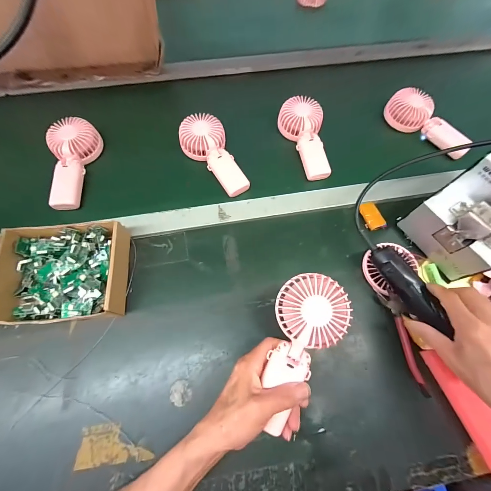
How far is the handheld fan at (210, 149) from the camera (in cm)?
47.6
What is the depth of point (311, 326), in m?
0.28
